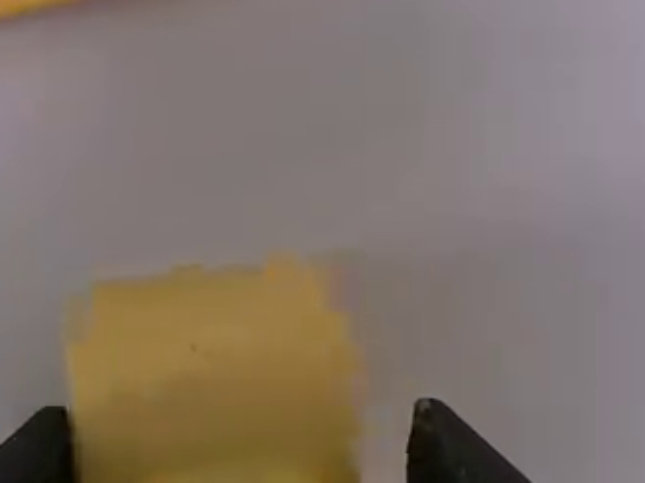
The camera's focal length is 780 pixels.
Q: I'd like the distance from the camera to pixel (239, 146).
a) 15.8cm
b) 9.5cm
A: b
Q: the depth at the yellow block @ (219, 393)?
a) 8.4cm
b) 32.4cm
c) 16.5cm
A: a
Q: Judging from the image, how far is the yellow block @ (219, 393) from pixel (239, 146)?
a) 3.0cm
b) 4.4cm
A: a
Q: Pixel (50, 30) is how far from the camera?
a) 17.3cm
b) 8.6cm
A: b
